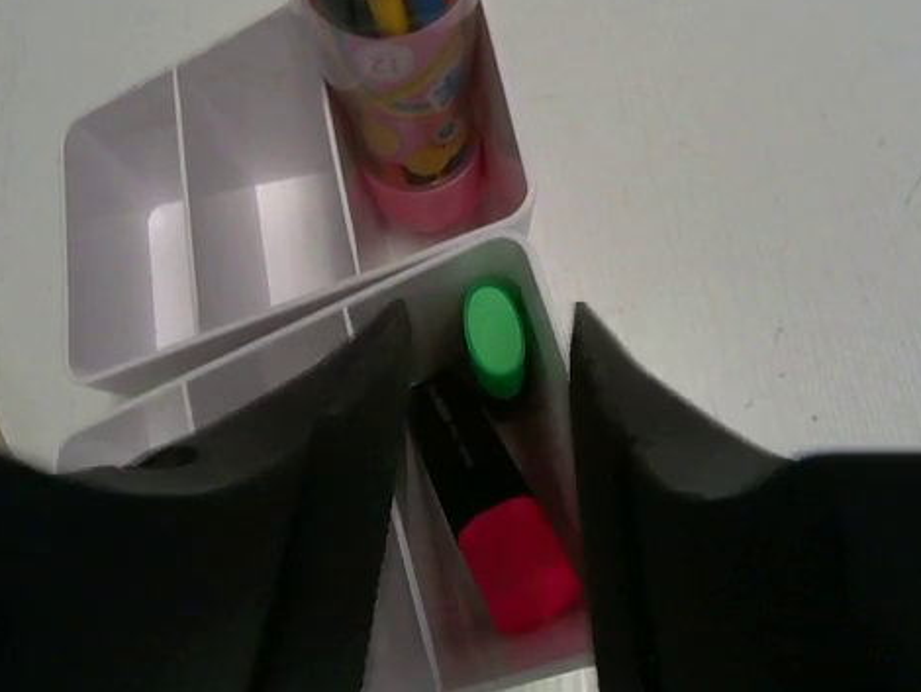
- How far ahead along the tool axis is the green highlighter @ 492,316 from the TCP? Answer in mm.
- 31 mm
